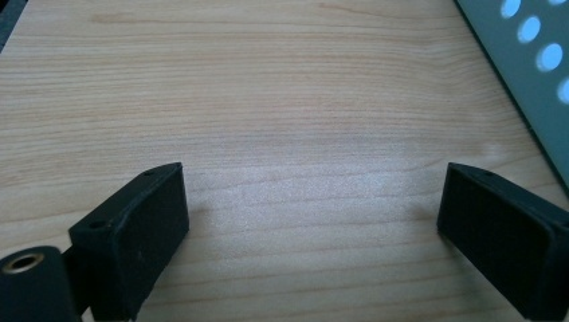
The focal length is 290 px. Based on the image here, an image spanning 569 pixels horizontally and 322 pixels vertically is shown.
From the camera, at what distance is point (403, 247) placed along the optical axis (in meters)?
0.097

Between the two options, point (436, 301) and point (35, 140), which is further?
point (35, 140)

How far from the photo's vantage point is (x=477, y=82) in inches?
5.10

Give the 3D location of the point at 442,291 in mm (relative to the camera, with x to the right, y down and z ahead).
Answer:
(49, 41, 91)

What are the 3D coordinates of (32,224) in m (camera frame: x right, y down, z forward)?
(-0.088, 0.022, 0.101)

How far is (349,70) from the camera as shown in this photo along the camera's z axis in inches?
5.24

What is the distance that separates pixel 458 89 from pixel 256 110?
8.9cm

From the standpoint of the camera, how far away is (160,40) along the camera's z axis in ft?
0.466

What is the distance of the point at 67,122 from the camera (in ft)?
0.394

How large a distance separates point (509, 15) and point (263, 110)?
0.108 meters

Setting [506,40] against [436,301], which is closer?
[436,301]

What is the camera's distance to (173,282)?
9.2 cm

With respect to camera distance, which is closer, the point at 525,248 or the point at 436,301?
the point at 525,248

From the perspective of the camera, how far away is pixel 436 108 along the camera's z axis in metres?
0.123

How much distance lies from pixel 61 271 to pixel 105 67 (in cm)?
11.3

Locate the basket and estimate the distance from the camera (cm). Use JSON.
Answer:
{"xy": [530, 74], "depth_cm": 11.1}

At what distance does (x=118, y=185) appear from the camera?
0.107 meters
